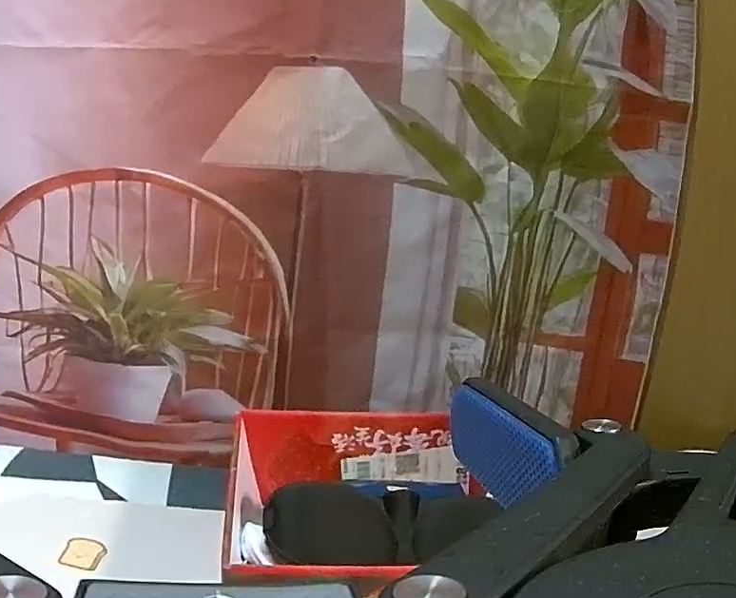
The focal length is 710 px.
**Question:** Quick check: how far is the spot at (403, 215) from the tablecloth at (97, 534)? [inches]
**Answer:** 19.1 inches

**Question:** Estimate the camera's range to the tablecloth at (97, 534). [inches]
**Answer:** 25.2 inches

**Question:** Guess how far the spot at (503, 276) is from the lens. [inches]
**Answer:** 33.4 inches

